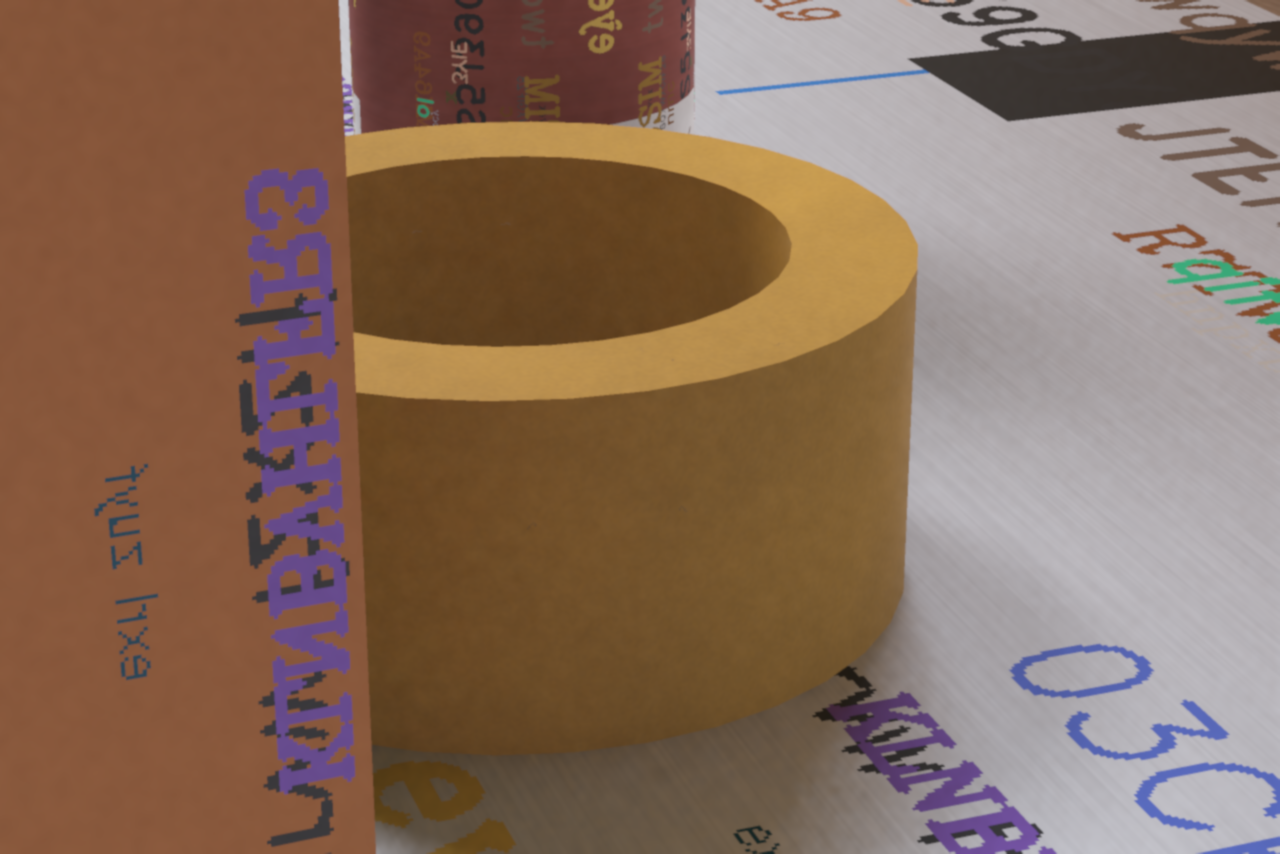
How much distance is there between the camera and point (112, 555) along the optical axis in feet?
0.775

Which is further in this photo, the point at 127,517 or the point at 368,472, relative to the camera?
the point at 368,472

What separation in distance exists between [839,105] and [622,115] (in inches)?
4.23

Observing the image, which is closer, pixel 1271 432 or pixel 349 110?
pixel 1271 432

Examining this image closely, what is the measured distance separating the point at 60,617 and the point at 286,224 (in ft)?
0.128

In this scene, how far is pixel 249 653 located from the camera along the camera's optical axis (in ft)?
0.803

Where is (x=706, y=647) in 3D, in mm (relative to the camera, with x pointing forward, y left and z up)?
(348, -8, -28)

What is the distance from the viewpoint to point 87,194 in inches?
8.80

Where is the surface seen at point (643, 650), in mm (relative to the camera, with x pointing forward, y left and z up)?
(344, 0, -28)

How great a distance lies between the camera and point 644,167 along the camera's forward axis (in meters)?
0.409

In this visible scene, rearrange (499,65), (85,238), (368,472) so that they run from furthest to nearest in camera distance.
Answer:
(499,65) > (368,472) > (85,238)

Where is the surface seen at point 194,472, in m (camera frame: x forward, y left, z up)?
(0.236, 0.038, -0.004)

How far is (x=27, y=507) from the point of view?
9.12 inches

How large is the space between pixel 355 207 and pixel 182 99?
18.4 cm

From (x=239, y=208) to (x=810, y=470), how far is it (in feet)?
0.440

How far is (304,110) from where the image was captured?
228 mm

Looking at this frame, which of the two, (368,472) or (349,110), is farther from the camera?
(349,110)

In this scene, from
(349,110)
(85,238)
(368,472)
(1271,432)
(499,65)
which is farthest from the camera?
(349,110)

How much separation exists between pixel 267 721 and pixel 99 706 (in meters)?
0.015

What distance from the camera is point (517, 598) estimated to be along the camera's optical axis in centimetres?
33.9

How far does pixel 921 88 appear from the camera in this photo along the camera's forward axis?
61.2 centimetres

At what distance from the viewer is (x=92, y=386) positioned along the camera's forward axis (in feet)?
0.754

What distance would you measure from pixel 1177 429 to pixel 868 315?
105mm
